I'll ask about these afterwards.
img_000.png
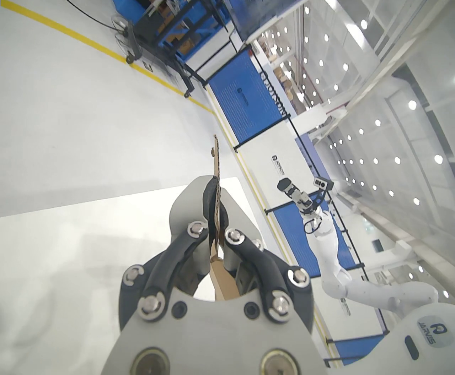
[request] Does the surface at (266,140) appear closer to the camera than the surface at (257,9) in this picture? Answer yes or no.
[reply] no
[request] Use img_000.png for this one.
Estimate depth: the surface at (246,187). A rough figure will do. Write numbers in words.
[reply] three hundred five centimetres
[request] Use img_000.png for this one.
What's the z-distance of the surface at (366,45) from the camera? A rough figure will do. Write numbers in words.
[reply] three hundred thirty-three centimetres
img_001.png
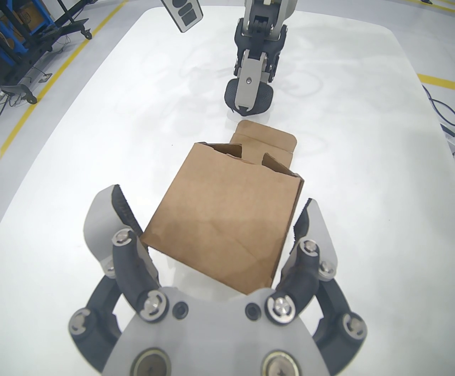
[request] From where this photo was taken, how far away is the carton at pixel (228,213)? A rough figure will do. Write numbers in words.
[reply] ten centimetres
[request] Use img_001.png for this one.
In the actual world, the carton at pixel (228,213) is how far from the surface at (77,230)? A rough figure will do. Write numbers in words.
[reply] nineteen centimetres
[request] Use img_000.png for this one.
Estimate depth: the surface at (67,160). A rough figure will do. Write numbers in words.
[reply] eighty-three centimetres
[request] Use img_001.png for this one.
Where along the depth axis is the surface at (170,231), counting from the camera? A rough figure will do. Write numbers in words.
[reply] ten centimetres
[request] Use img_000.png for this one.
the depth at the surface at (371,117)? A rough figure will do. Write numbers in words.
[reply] four hundred forty-nine centimetres
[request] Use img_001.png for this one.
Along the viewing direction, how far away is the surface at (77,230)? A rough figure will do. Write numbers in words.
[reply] nineteen centimetres
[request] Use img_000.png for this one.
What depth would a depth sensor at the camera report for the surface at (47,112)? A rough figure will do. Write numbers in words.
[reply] eighty-three centimetres
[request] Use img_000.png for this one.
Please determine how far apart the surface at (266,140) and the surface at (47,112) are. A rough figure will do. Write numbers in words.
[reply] three hundred centimetres
